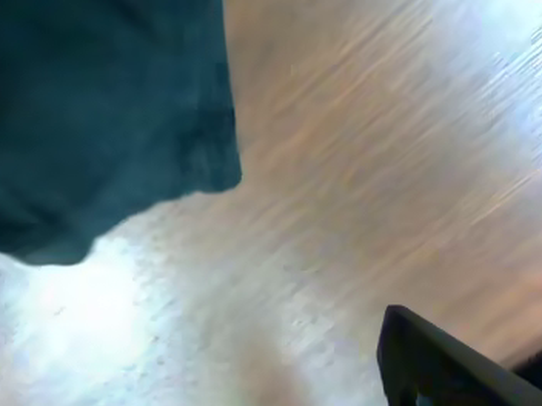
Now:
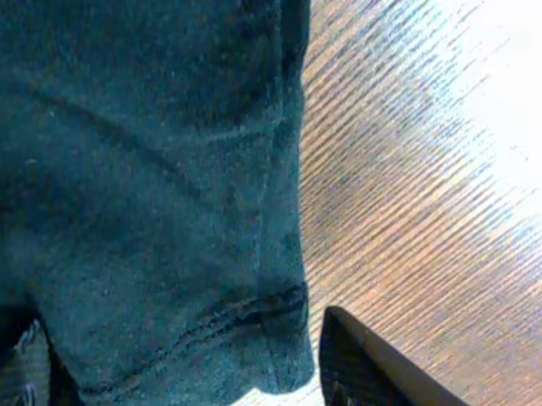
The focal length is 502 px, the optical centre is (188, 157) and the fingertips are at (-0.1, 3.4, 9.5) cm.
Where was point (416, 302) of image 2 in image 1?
[335, 142]
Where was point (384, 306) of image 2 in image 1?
[310, 146]
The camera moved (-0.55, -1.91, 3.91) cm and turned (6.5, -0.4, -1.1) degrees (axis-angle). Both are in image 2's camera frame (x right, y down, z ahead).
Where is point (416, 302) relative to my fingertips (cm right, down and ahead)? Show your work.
Same point in image 1: (335, 142)
Lens distortion: small
Corrected for the turn = (335, 142) rotated by (-6.5, 0.4, 1.1) degrees = (339, 202)
Parallax in y = 202 - 302 = -100 px
Pixels from centre = 202 - 157 = 45 px
Depth = (focal length * move down - pixels from centre * move ahead) / parallax = (502 * (-1.91) - 45 * 3.91) / (-100) = (-958.82 - 175.95) / (-100) = -1134.77 / (-100) = 11.3 cm
Right of the camera = (x - centre x) * depth / focal length = (416 - 188) * 11.3 / 502 = 5.1 cm
Down from the camera = (y - centre y) * depth / focal length = (302 - 157) * 11.3 / 502 = 3.3 cm
From the fingertips = (right, down, depth) - fingertips = (5.1, 3.3, 11.3) - (-0.1, 3.4, 9.5) = (5.2, -0.1, 1.8) cm
Between the fingers? no
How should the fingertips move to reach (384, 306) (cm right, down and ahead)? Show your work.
Same point in image 1: (310, 146)
Lens distortion: small
Corrected for the turn = (310, 146) rotated by (-6.5, 0.4, 1.1) degrees = (314, 206)
Parallax in y = 206 - 306 = -100 px
Pixels from centre = 206 - 157 = 49 px
Depth = (focal length * move down - pixels from centre * move ahead) / parallax = (502 * (-1.91) - 49 * 3.91) / (-100) = (-958.82 - 191.59) / (-100) = -1150.41 / (-100) = 11.5 cm
Right of the camera = (x - centre x) * depth / focal length = (384 - 188) * 11.5 / 502 = 4.5 cm
Down from the camera = (y - centre y) * depth / focal length = (306 - 157) * 11.5 / 502 = 3.4 cm
From the fingertips = (right, down, depth) - fingertips = (4.5, 3.4, 11.5) - (-0.1, 3.4, 9.5) = (4.6, 0.0, 2.0) cm
Between the fingers? no
